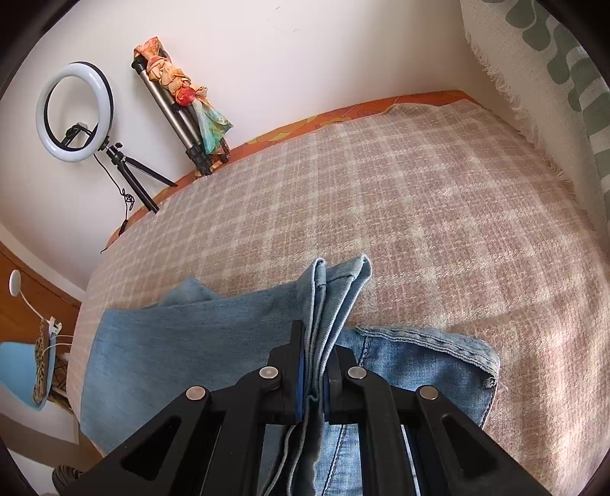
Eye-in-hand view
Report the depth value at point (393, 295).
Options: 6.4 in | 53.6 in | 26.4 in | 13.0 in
6.4 in

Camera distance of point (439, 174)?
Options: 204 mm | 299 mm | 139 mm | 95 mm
204 mm

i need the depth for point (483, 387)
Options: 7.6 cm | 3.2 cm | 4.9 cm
7.6 cm

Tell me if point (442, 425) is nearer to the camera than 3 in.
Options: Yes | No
Yes

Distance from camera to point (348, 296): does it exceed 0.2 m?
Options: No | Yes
No

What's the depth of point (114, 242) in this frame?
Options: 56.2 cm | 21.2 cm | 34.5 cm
56.2 cm

